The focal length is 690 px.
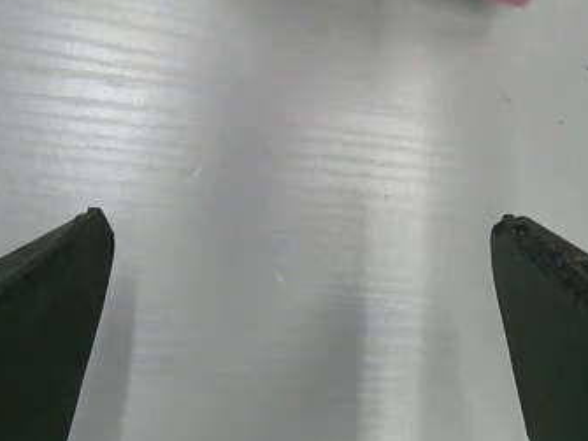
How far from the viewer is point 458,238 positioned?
0.213 metres

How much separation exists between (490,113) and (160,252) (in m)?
0.114

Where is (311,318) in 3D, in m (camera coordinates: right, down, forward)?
(0.005, 0.028, 0.201)

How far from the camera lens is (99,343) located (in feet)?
0.624

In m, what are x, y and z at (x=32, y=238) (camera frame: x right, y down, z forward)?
(-0.070, 0.004, 0.191)

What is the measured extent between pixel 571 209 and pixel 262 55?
113mm

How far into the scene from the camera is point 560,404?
109 millimetres

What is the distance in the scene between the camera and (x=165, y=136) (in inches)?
7.91

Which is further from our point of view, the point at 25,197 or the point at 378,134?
the point at 378,134

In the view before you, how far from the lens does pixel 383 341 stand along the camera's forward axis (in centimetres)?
20.4

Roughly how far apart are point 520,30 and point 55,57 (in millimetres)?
151

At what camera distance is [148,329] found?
19.3cm

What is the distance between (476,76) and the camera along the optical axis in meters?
0.222

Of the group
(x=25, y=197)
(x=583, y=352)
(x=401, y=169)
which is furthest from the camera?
(x=401, y=169)

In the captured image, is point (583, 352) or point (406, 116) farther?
point (406, 116)

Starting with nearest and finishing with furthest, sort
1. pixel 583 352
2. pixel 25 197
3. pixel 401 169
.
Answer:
1. pixel 583 352
2. pixel 25 197
3. pixel 401 169

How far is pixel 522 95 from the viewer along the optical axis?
225mm

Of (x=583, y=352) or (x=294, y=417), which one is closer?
(x=583, y=352)

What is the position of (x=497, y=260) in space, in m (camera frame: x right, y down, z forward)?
(0.044, 0.009, 0.148)

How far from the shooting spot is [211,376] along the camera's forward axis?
19.4cm

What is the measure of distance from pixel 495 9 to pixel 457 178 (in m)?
0.063

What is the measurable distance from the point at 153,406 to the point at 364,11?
134 millimetres

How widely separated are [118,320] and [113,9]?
9.0cm
